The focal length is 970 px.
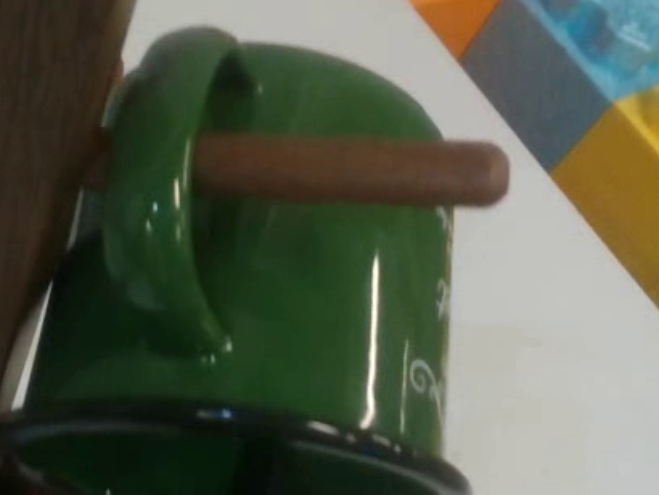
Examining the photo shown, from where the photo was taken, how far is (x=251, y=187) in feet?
0.454

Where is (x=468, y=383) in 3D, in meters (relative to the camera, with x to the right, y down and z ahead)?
(0.073, 0.071, 0.506)

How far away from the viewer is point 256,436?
5.91 inches

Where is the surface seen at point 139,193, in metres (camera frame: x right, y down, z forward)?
(-0.026, -0.007, 0.135)

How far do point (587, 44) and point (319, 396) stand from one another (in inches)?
33.38

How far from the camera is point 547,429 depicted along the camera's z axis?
511 mm

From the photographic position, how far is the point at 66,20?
0.117 metres

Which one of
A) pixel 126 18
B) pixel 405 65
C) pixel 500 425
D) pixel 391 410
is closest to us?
pixel 126 18

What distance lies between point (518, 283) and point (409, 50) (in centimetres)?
18.2

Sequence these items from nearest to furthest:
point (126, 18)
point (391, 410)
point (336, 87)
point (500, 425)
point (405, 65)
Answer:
point (126, 18) < point (391, 410) < point (336, 87) < point (500, 425) < point (405, 65)

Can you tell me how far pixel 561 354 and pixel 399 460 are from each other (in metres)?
0.409

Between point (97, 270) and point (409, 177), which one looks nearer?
point (409, 177)

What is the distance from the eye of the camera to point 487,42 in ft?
3.261

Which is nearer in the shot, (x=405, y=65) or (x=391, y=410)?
(x=391, y=410)

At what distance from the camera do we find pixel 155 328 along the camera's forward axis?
0.150 m

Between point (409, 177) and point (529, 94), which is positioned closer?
point (409, 177)

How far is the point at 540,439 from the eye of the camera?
50.5 centimetres

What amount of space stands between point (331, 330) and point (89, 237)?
4.6 cm

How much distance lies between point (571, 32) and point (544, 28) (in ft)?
0.086

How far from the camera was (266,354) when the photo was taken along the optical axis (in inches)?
6.06

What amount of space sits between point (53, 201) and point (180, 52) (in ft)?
0.098

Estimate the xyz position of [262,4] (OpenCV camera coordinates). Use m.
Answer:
(-0.041, -0.151, 0.611)

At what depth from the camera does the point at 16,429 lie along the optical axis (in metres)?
0.159
